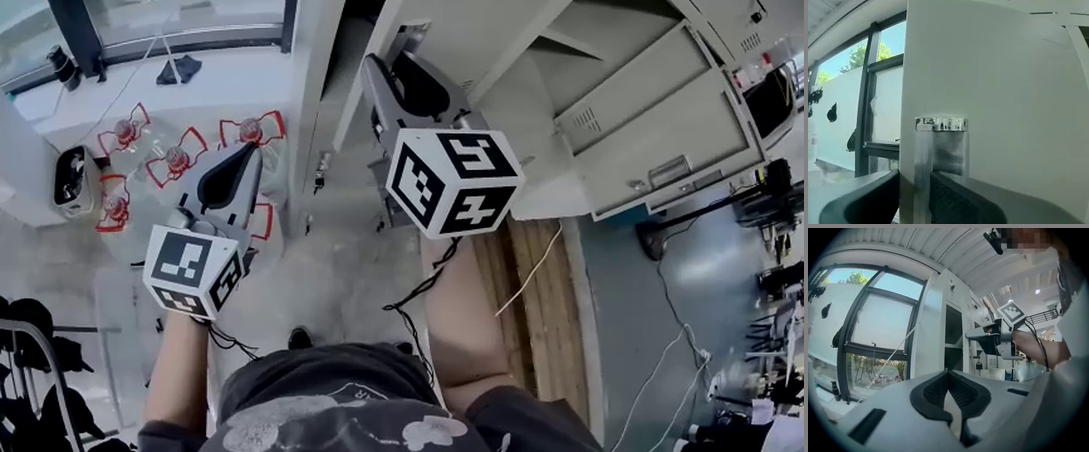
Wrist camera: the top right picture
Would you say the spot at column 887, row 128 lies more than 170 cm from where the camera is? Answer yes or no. no
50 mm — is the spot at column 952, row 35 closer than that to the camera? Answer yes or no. no
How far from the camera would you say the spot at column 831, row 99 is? It's 141.7 cm away.
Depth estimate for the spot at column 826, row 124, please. It's 136.0 cm away.
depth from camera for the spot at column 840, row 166 118.1 cm from the camera.
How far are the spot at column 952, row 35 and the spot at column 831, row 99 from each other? roughly 212.4 cm
